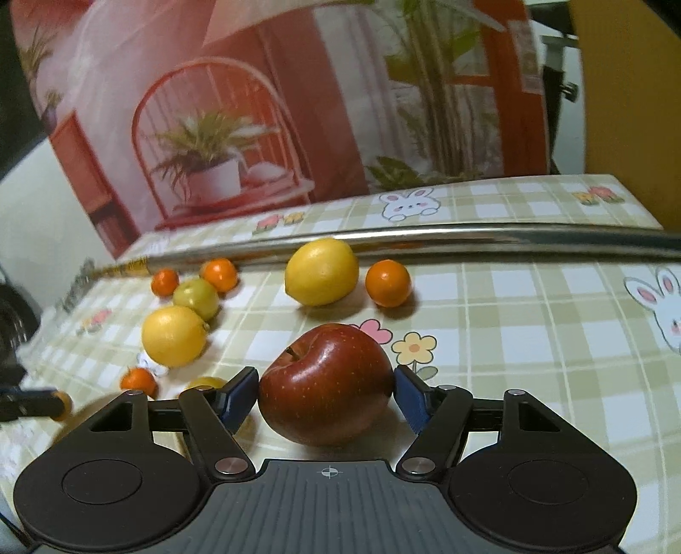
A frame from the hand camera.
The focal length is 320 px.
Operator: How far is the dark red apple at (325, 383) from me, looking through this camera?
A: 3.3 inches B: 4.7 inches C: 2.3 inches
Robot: B
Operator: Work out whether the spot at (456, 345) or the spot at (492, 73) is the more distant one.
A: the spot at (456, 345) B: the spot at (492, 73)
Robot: B
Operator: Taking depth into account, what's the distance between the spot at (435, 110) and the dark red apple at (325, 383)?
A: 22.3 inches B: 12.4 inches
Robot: A
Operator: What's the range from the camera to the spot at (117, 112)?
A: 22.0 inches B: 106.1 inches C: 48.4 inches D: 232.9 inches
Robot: A
